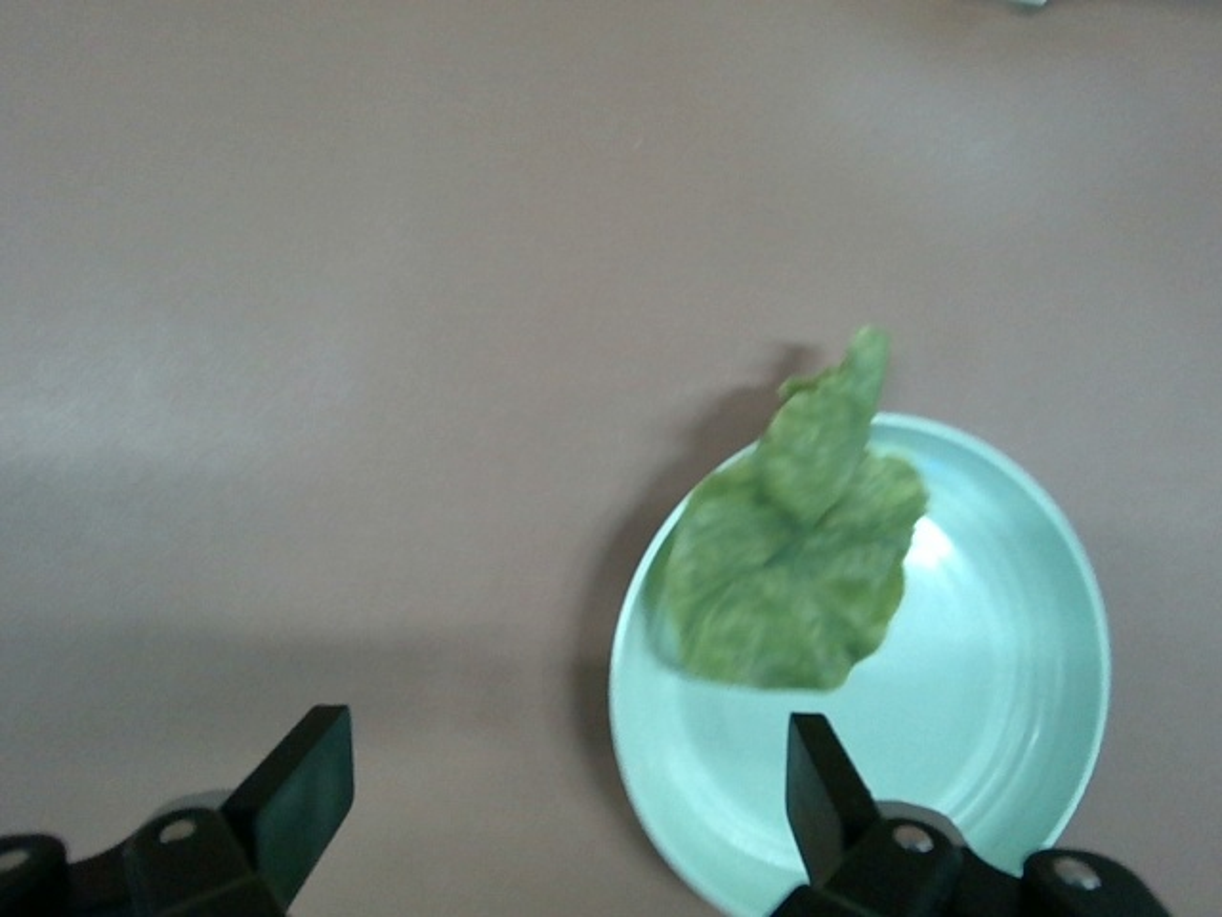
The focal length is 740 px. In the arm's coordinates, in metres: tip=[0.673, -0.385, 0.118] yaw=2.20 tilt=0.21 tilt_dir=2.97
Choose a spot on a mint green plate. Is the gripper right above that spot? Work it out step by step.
Mint green plate: pixel (969, 721)
Going straight down, the gripper lands at: (543, 649)
Error right in the picture: about 0.173 m
Error up in the picture: about -0.037 m
Picture right, in the arm's axes = (cos(yaw), sin(yaw)) = (cos(2.20), sin(2.20)) = (-0.589, 0.808)
Picture up, in the arm's axes = (-sin(yaw), cos(yaw)) = (-0.808, -0.589)
Move = error right * picture right + error up * picture up = 0.173 * (-0.589, 0.808) + (-0.037) * (-0.808, -0.589) = (-0.072, 0.162) m
New position = tip + move = (0.673, -0.385) + (-0.072, 0.162) = (0.601, -0.223) m
Length of the move = sqrt((-0.072)^2 + 0.162^2) = 0.177 m
Lined up (within 0.02 m)? 0.177 >= 0.02, so no
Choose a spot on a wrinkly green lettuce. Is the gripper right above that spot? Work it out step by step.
Wrinkly green lettuce: pixel (778, 568)
Going straight down, the gripper lands at: (543, 649)
Error right in the picture: about 0.089 m
Error up in the picture: about 0.029 m
Picture right, in the arm's axes = (cos(yaw), sin(yaw)) = (cos(2.20), sin(2.20)) = (-0.589, 0.808)
Picture up, in the arm's axes = (-sin(yaw), cos(yaw)) = (-0.808, -0.589)
Move = error right * picture right + error up * picture up = 0.089 * (-0.589, 0.808) + 0.029 * (-0.808, -0.589) = (-0.076, 0.055) m
New position = tip + move = (0.673, -0.385) + (-0.076, 0.055) = (0.597, -0.330) m
Length of the move = sqrt((-0.076)^2 + 0.055^2) = 0.094 m
Lined up (within 0.02 m)? 0.094 >= 0.02, so no
